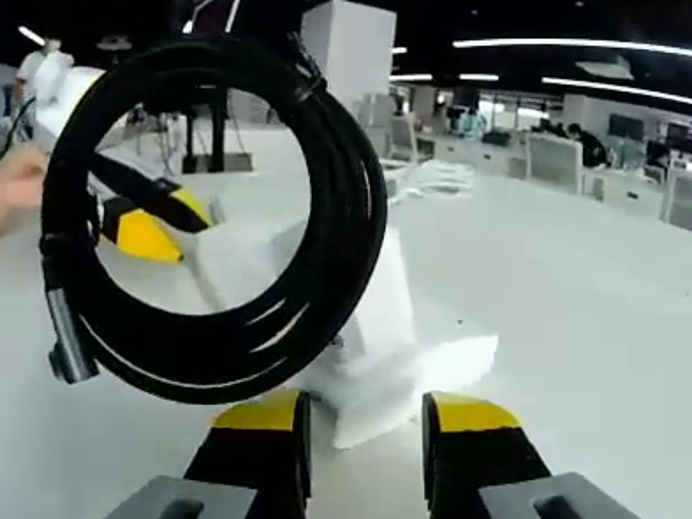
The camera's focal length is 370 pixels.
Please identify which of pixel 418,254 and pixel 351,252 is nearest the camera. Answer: Pixel 351,252.
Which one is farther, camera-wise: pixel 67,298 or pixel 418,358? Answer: Pixel 418,358.
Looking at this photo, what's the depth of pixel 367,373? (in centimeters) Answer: 11.5 centimetres.
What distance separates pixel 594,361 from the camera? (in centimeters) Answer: 17.8 centimetres.
